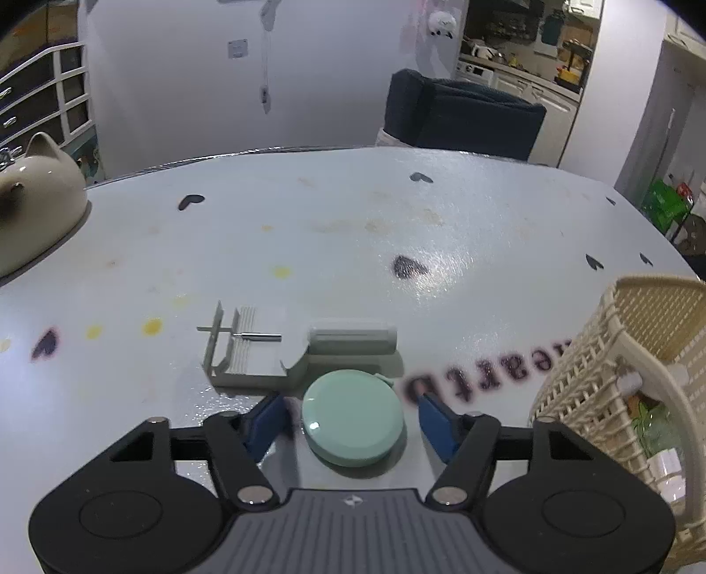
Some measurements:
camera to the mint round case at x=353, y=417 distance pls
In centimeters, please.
It's 15.0 centimeters away.

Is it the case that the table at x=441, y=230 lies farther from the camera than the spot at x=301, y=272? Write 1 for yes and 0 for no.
1

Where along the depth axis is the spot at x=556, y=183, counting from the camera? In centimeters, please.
The camera is 43.2 centimeters from the spot at x=556, y=183.

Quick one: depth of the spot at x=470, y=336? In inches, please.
Looks like 8.3 inches.

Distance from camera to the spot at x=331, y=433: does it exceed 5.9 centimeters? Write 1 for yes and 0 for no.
1

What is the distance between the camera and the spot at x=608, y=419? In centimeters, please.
Somewhere near 9.2 centimeters.

